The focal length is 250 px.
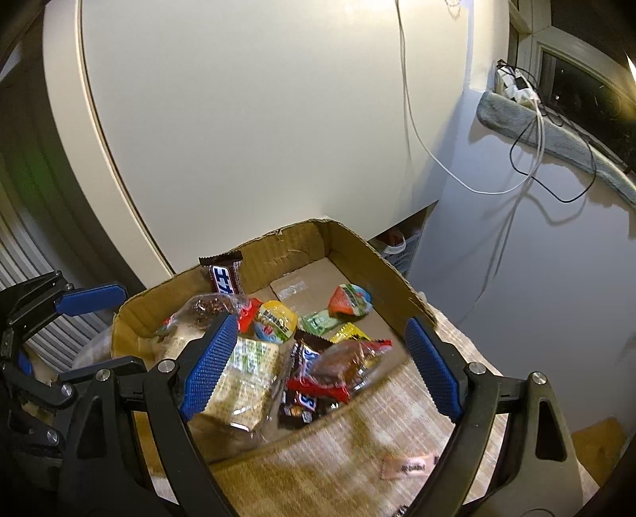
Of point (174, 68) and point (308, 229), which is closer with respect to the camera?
point (174, 68)

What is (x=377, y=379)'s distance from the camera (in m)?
0.194

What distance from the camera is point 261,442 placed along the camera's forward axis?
0.155 m

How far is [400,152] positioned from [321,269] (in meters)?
0.269

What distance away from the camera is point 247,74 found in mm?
188

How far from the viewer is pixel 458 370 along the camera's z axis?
0.221ft

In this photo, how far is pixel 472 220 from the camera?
54.1 cm

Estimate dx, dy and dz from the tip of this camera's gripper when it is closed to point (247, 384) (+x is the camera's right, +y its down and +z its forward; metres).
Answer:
(-0.056, 0.066, 0.033)

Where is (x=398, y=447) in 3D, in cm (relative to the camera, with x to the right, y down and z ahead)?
(6.7, 16.6, 15.0)

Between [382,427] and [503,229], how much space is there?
53.0cm

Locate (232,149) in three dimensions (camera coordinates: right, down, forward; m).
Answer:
(-0.092, -0.109, 0.234)

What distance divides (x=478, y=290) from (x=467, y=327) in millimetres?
165

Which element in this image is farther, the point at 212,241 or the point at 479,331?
the point at 479,331

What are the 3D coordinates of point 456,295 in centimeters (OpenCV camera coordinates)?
(43.7, 14.0, 68.3)

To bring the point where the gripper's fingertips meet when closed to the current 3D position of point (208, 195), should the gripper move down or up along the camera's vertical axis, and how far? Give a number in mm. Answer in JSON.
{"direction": "up", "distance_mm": 99}

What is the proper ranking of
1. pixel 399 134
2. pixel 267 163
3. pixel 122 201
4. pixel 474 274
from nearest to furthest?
pixel 122 201 < pixel 267 163 < pixel 399 134 < pixel 474 274

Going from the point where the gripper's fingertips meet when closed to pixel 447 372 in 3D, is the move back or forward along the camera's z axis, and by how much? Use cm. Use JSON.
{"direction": "back", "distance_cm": 6.1}

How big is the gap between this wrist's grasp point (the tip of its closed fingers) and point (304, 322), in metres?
0.106

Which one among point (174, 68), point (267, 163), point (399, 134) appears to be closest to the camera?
point (174, 68)

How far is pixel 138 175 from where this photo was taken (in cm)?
18.4

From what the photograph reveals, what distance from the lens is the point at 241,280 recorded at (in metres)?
0.252

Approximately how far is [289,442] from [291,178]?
0.963ft

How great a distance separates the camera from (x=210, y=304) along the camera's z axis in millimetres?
192

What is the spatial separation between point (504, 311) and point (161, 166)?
79.2 centimetres

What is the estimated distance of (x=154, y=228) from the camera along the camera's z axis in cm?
22.7

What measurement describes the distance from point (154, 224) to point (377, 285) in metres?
0.247

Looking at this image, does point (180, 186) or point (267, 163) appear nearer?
point (180, 186)
